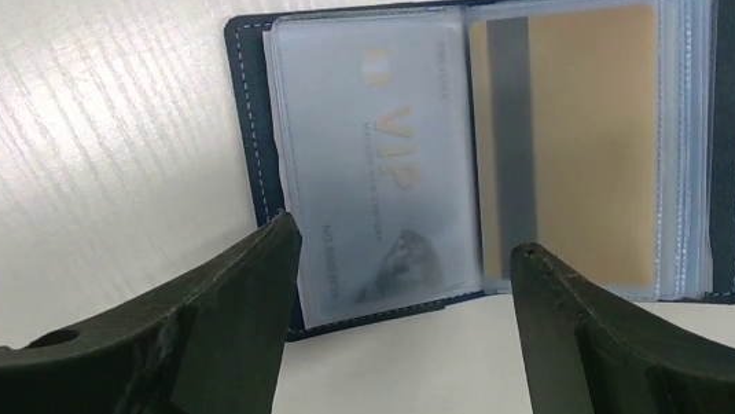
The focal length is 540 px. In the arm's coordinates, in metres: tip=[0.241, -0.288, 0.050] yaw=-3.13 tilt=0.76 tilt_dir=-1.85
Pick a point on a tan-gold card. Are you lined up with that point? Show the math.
Tan-gold card: pixel (585, 147)
Spot straight below the gripper: (382, 233)
Offset right in the picture ~ 0.058 m
Offset up in the picture ~ 0.028 m
Picture right, in the arm's axes = (cos(yaw), sin(yaw)) = (cos(-3.13), sin(-3.13)) = (-1.000, -0.012)
Picture up, in the arm's axes = (-sin(yaw), cos(yaw)) = (0.012, -1.000)
Move = offset right * picture right + offset up * picture up = 0.058 * (-1.000, -0.012) + 0.028 * (0.012, -1.000) = (-0.058, -0.029) m
Goal = tip + move = (0.241, -0.288) + (-0.058, -0.029) = (0.183, -0.317) m
Distance to move = sqrt((-0.058)**2 + (-0.029)**2) = 0.065 m
Lined up (within 0.02 m)? 0.065 >= 0.02, so no
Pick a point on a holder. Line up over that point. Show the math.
Holder: pixel (730, 127)
Spot straight below the gripper: (382, 233)
Offset right in the picture ~ 0.094 m
Offset up in the picture ~ 0.034 m
Picture right, in the arm's axes = (cos(yaw), sin(yaw)) = (cos(-3.13), sin(-3.13)) = (-1.000, -0.012)
Picture up, in the arm's axes = (-sin(yaw), cos(yaw)) = (0.012, -1.000)
Move = offset right * picture right + offset up * picture up = 0.094 * (-1.000, -0.012) + 0.034 * (0.012, -1.000) = (-0.094, -0.035) m
Goal = tip + move = (0.241, -0.288) + (-0.094, -0.035) = (0.147, -0.323) m
Distance to move = sqrt((-0.094)**2 + (-0.035)**2) = 0.100 m
Lined up to begin with (within 0.02 m)? 0.100 >= 0.02, so no
